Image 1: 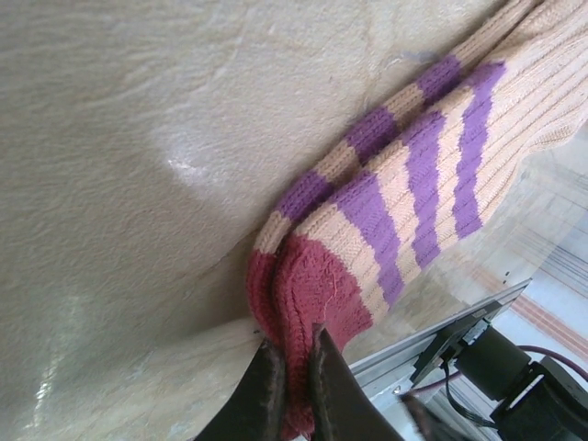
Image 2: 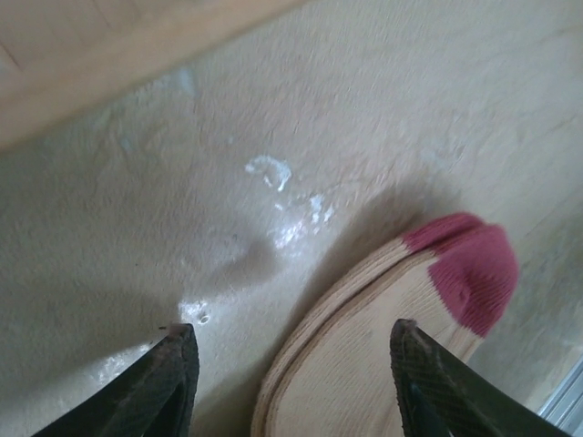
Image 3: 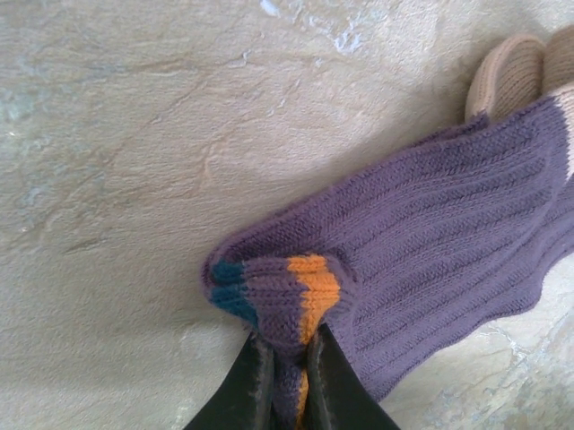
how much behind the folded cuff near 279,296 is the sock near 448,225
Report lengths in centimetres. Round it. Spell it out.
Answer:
three centimetres
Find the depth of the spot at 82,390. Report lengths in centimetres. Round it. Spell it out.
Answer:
nine centimetres
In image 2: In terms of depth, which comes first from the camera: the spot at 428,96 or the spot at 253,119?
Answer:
the spot at 253,119
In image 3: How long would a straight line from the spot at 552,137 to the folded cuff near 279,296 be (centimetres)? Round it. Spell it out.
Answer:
nine centimetres
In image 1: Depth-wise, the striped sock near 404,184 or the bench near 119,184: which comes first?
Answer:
the bench
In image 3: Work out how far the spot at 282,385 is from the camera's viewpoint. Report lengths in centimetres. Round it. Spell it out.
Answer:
seven centimetres
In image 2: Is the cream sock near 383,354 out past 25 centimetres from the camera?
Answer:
no
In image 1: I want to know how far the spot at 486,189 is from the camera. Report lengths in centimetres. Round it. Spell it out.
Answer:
fourteen centimetres
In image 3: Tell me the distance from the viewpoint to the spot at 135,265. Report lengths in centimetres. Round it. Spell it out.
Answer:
nine centimetres
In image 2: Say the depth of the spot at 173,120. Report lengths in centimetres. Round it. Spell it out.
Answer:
nine centimetres
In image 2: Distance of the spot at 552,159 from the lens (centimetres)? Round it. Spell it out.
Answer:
eighteen centimetres
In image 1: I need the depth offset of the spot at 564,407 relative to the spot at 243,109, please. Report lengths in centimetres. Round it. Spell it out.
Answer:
twenty-four centimetres
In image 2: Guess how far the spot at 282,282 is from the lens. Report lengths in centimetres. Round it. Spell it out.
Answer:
twelve centimetres
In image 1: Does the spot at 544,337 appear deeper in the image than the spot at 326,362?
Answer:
yes
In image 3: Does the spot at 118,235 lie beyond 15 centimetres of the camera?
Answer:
no
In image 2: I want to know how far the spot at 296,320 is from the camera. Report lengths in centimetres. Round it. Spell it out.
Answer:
twelve centimetres
